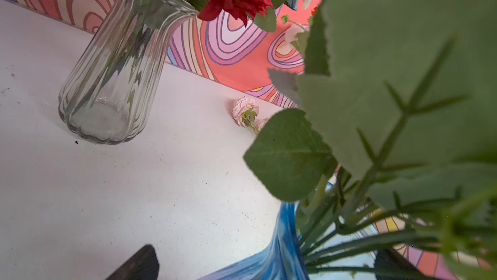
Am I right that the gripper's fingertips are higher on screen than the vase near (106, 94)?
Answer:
No.
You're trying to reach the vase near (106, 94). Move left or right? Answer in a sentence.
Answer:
In the photo, the vase near (106, 94) is found to the left of the gripper.
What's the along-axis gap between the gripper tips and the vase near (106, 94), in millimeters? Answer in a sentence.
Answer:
Only counting the approach direction, the vase near (106, 94) is forward of the fingertip plane by 197 millimeters.
